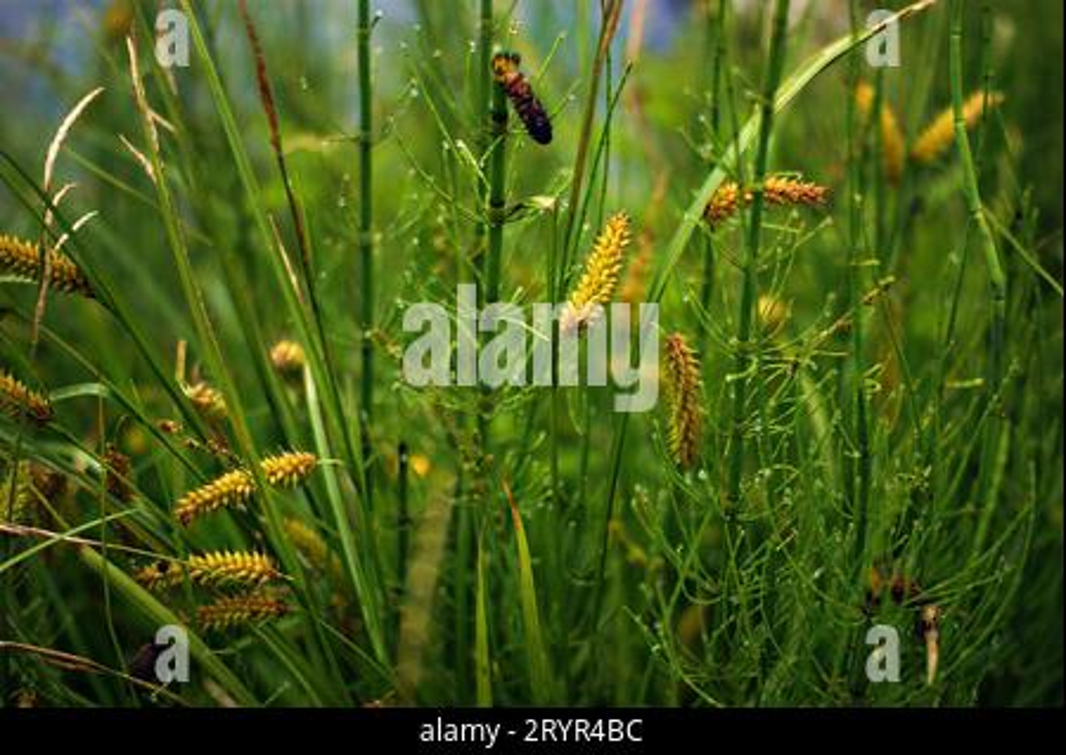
Width-wise, the seed pod seen at (683, 401) comes in at 0.9 cm.
The longest measurement of the seed pod seen at (683, 401) is around 3.8 cm.
Along the camera's viewing axis, the seed pod seen at (683, 401) is 63.1 cm out.
